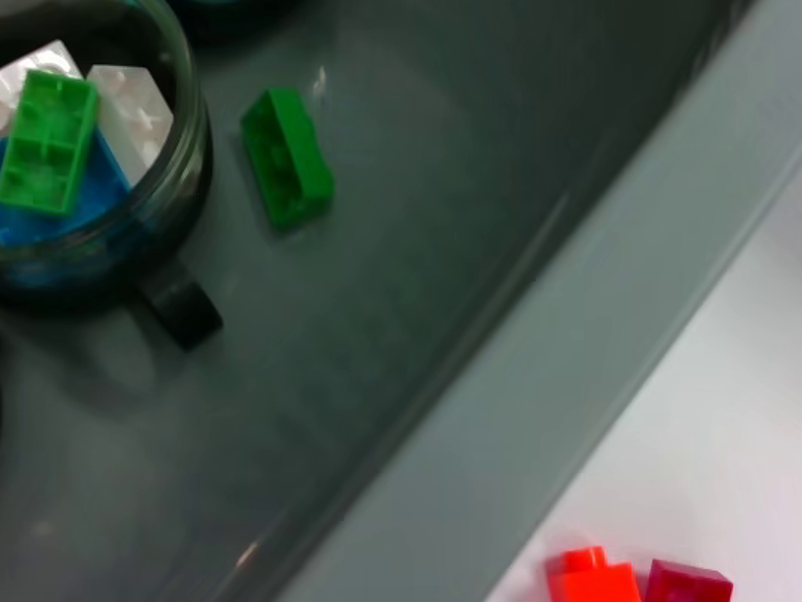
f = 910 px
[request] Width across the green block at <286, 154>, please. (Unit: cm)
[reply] I'd estimate 1.9 cm.
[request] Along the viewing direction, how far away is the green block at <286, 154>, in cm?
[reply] Roughly 22.6 cm from the viewpoint.
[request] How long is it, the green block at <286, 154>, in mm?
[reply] It's about 33 mm long.
